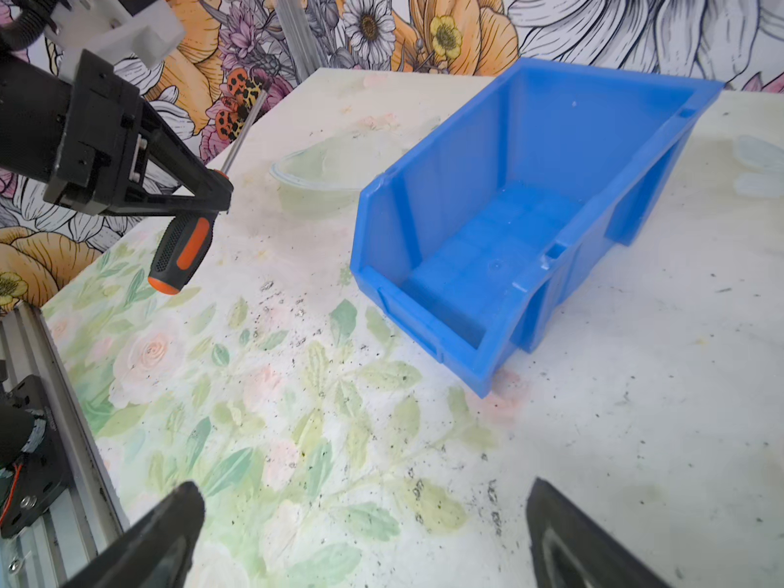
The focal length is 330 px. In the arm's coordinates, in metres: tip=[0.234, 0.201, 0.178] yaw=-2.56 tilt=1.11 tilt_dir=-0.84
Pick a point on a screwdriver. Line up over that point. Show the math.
Screwdriver: at (181, 252)
Where the gripper would land: (433, 534)
Gap right in the image ≈ -0.143 m
Gap up in the image ≈ 0.159 m
Image right, in the arm's axes = (cos(yaw), sin(yaw)) = (cos(-2.56), sin(-2.56)) = (-0.836, -0.549)
Image up, in the arm's axes = (-sin(yaw), cos(yaw)) = (0.549, -0.836)
Move = gap right × image right + gap up × image up = -0.143 × (-0.836, -0.549) + 0.159 × (0.549, -0.836) = (0.207, -0.054) m
Goal = tip + move = (0.234, 0.201) + (0.207, -0.054) = (0.441, 0.147) m
Length of the move = √(0.207² + (-0.054)²) = 0.214 m
Lined up already (within 0.02 m)? 0.214 ≥ 0.02, so no
